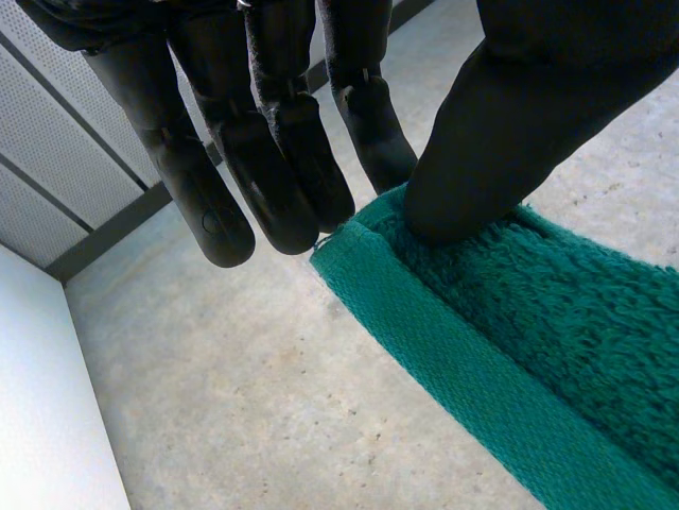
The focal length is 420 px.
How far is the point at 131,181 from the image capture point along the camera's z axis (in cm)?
124.3

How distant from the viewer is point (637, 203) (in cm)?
80.8

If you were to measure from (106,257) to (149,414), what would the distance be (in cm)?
59.6

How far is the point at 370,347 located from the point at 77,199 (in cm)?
95.4

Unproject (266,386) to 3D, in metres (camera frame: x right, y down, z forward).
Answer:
(-0.148, 0.257, 0.837)

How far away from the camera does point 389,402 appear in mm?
739

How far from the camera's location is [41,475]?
653 millimetres

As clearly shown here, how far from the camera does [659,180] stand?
821 mm

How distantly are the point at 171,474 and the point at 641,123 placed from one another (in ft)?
4.031

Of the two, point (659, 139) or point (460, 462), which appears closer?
point (460, 462)

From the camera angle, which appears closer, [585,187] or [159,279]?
[585,187]

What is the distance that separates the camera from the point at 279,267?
39.92 inches

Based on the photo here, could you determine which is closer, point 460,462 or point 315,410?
point 460,462

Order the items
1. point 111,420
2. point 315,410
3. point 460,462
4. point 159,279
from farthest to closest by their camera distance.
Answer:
point 159,279
point 111,420
point 315,410
point 460,462

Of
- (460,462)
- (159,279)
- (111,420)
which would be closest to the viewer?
(460,462)

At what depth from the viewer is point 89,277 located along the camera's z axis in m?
1.241

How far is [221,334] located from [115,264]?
0.517m

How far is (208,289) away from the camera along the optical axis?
3.439 feet

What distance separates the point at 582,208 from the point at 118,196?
4.039ft

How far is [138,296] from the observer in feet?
3.670

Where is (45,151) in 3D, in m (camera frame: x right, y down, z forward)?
(-0.769, -0.279, 1.073)

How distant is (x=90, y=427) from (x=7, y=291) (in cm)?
38.4

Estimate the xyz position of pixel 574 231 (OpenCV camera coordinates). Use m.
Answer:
(0.462, -0.054, 0.817)
